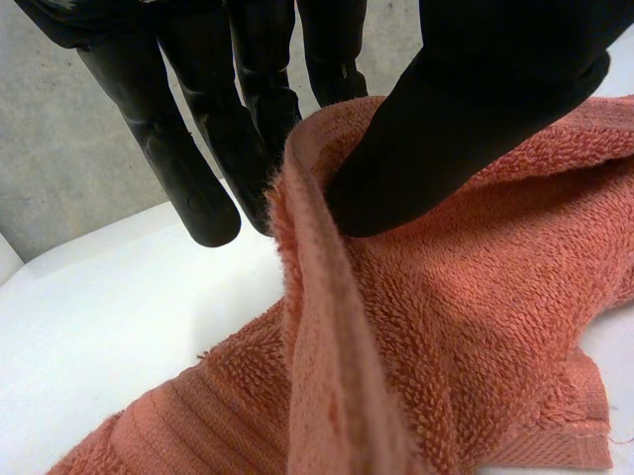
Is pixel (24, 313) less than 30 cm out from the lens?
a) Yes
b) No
b) No
